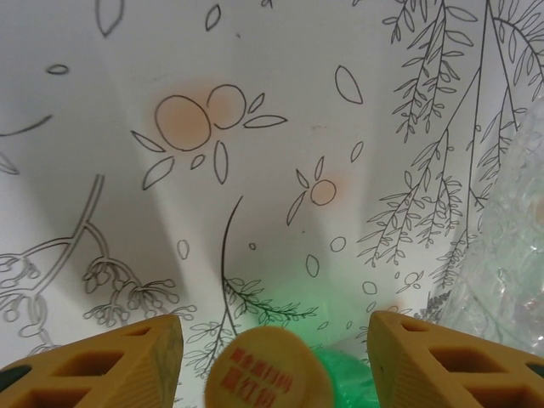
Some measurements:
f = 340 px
Depth reading at the spot at pixel (383,358), in centimeters? Answer in JSON.
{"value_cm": 8}
depth of the spot at pixel (99,203)
Use centimeters. Answer in JSON.
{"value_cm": 7}
How far away from the viewer does the spot at pixel (21,326) sit, in centimeters? Answer in JSON.
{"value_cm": 9}
Which object, the spot at pixel (285,69) or the spot at pixel (189,365), has more distance to the camera? Answer in JSON.
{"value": "spot at pixel (189,365)"}
Give me the direct distance from the spot at pixel (99,203) to the spot at pixel (312,104). Use centimeters. Answer in JSON.
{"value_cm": 5}
What's the z-distance of the spot at pixel (312,104) from the camera, in centimeters? Answer in JSON.
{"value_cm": 8}
does the spot at pixel (427,342) exceed 4 centimeters in distance from the camera
Answer in JSON.
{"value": true}
How far is the spot at pixel (21,326) located from the spot at pixel (427,342), in centimeters? Answer in JSON.
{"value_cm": 10}
